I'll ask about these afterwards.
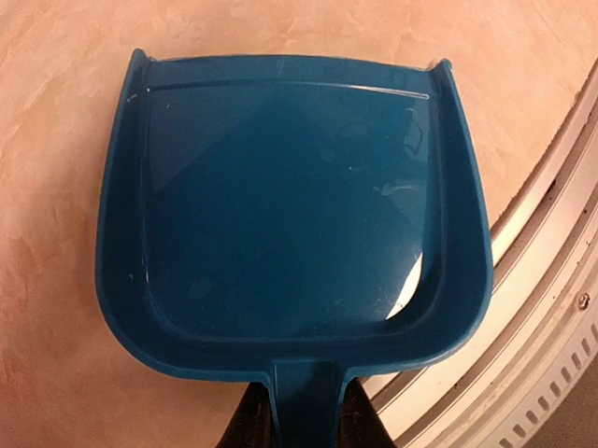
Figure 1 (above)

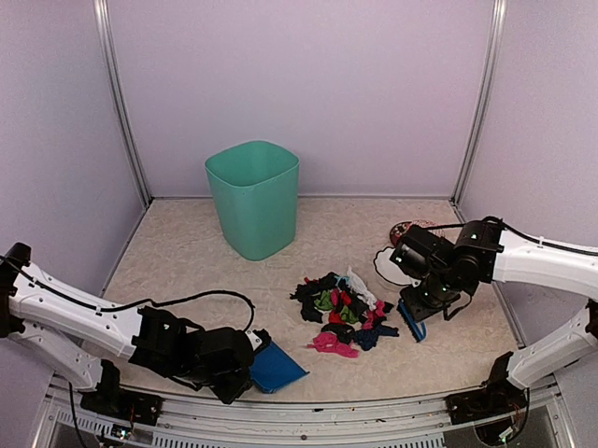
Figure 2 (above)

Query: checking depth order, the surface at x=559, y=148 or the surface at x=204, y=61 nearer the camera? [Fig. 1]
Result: surface at x=204, y=61
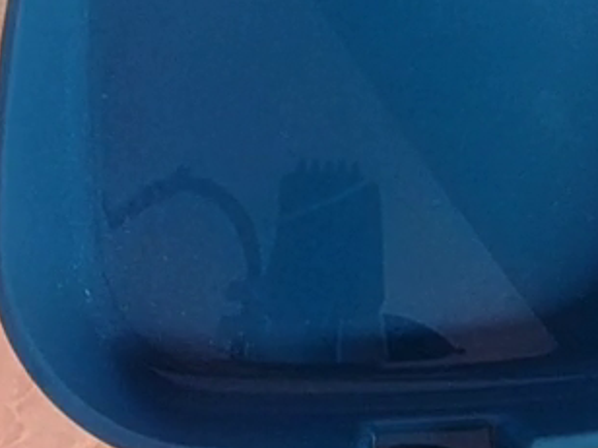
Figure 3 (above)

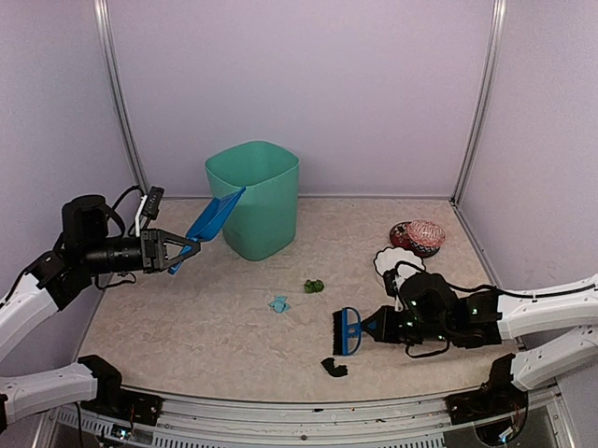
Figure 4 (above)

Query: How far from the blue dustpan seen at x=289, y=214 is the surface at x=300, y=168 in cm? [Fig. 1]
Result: 1.6
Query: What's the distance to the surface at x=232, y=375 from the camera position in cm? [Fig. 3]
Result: 10.2
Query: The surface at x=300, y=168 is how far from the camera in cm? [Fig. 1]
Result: 11.1
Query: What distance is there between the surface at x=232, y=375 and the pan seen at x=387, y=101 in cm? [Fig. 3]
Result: 4.9
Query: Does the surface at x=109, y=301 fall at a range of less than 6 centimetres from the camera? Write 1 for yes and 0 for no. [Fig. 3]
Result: 0
